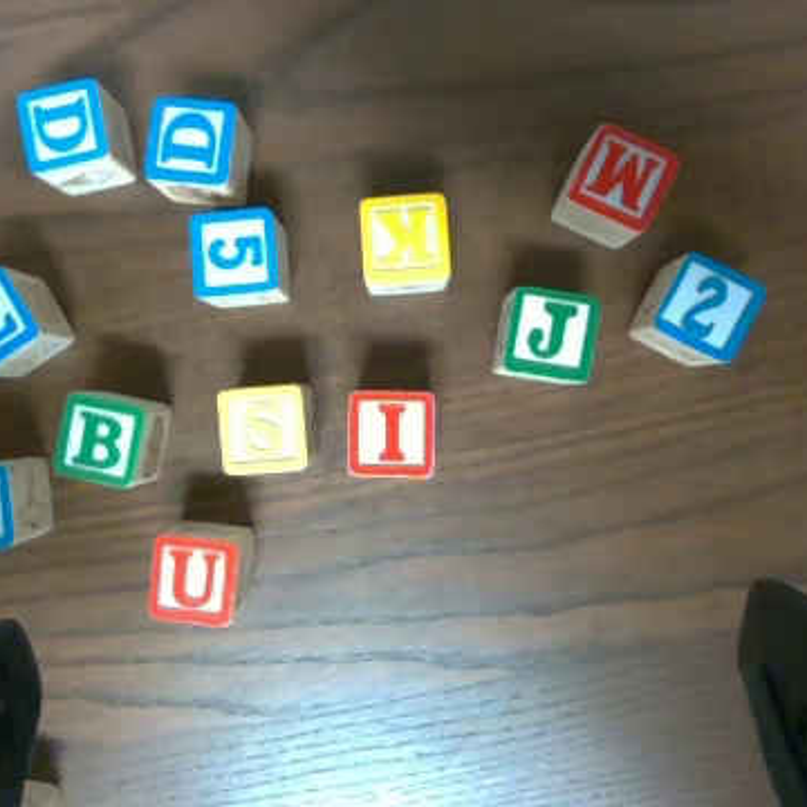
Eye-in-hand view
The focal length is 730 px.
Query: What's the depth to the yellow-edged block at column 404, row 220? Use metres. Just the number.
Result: 0.254
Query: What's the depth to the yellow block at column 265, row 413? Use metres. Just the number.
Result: 0.257
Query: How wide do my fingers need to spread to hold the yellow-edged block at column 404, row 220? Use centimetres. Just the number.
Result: 3.0
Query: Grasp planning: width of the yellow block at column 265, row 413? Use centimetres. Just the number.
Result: 3.3
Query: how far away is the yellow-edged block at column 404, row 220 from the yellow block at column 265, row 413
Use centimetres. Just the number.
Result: 8.3
